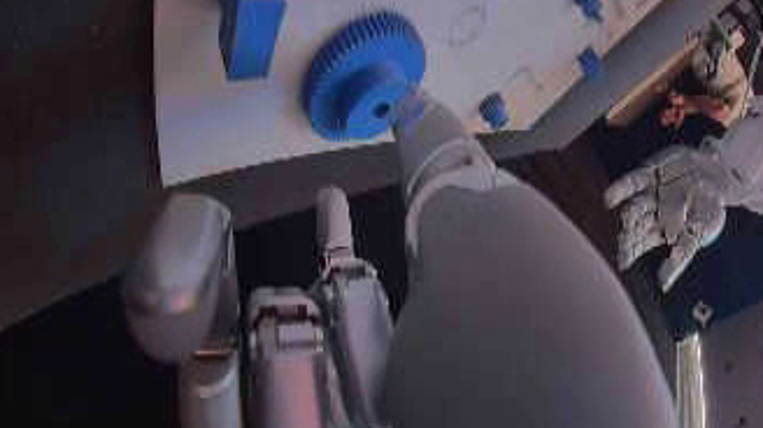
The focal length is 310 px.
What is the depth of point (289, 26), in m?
0.097
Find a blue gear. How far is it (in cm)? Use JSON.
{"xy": [354, 84], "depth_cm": 12.4}
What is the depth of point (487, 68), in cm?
20.7
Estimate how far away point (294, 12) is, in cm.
9.4
